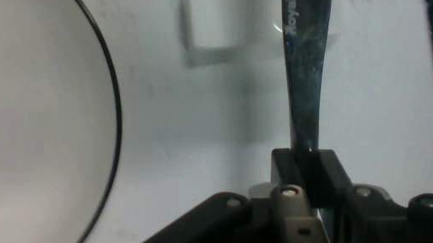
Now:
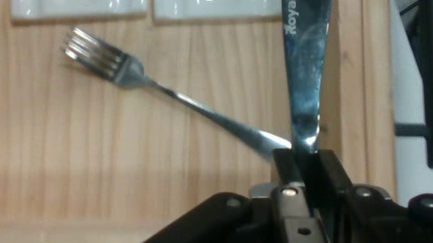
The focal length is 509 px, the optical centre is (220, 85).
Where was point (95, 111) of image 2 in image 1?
out of view
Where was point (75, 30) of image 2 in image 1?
out of view
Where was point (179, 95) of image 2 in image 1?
out of view
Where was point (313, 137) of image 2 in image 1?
moved
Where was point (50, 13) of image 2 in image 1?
out of view
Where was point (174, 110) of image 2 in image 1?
out of view
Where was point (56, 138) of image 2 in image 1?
out of view
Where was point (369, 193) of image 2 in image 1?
on the gripper
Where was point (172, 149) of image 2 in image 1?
out of view
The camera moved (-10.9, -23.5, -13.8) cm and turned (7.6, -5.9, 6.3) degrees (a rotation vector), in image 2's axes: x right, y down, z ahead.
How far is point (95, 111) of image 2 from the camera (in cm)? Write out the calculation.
Same point in image 1: out of view, so can't triangulate
Estimated depth ≈ 42.6 cm
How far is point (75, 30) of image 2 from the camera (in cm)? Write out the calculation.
Same point in image 1: out of view, so can't triangulate
Estimated depth ≈ 43.5 cm
